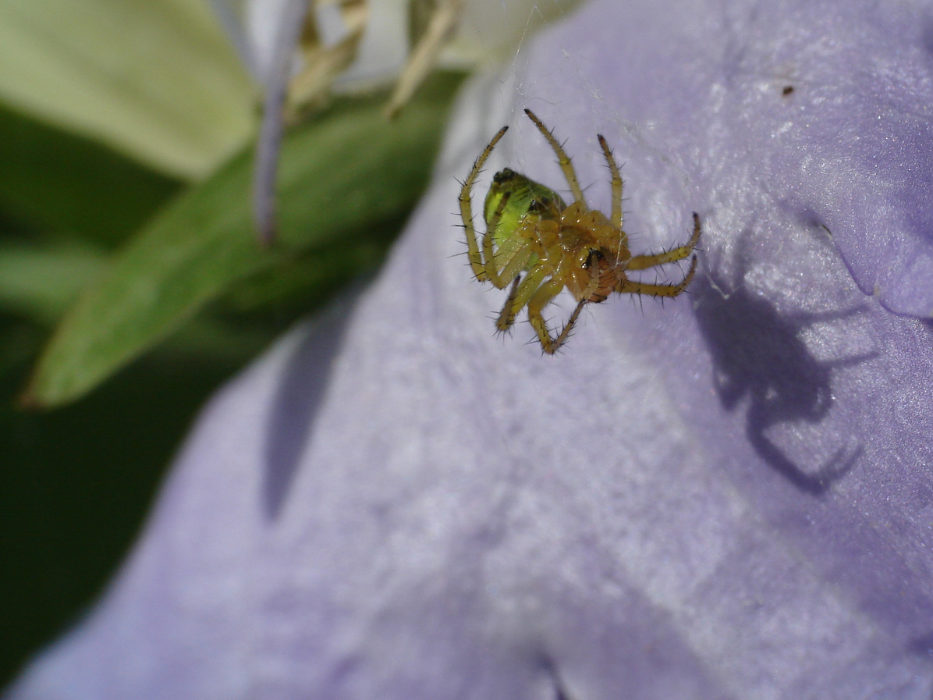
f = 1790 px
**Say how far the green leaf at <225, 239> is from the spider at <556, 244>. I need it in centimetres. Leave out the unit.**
1

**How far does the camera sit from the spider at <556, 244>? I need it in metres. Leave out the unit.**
0.06

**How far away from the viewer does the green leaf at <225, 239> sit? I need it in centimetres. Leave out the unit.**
6

